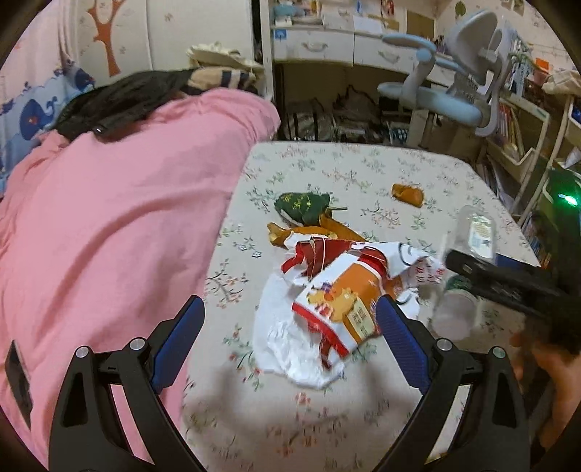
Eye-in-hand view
Q: whats closer to the camera the spot at pixel (316, 102) or the spot at pixel (323, 416)
A: spot at pixel (323, 416)
Q: The spot at pixel (186, 363) is how far from the camera (millimetres)?
A: 148
Q: How far apart are the spot at pixel (387, 373) and the spot at pixel (186, 363) in real space, point to point (millimetres)?
A: 163
Q: How far apart, point to point, are the spot at pixel (137, 181) and the spot at pixel (323, 416) (millimetres)?
A: 318
Q: Please report how much more distance separates the camera from the spot at pixel (380, 338) than from the spot at pixel (387, 373). Report lengths in millimetres.
A: 23
Q: Determine whether the spot at pixel (228, 223) is located at a distance greater than 100 millimeters from the camera. True or false?
A: True
Q: Need depth of the spot at pixel (137, 181) from the camera. Report lengths in millimetres.
A: 235
Q: What distance separates the spot at pixel (380, 338) from the spot at pixel (228, 223) (millimetres)?
A: 206
